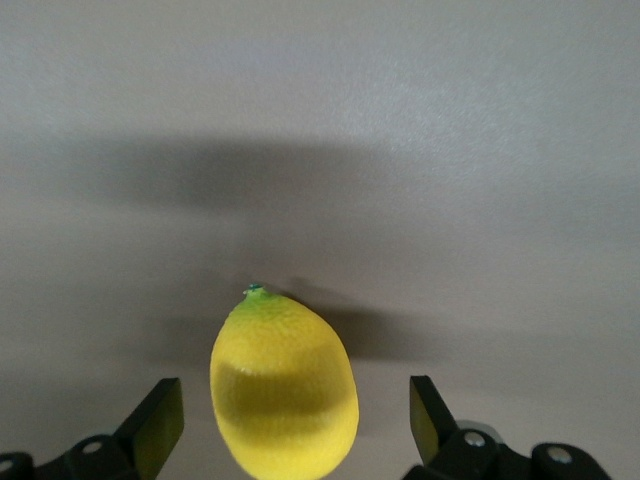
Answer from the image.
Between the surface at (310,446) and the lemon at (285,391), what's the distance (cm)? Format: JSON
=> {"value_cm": 2.4}
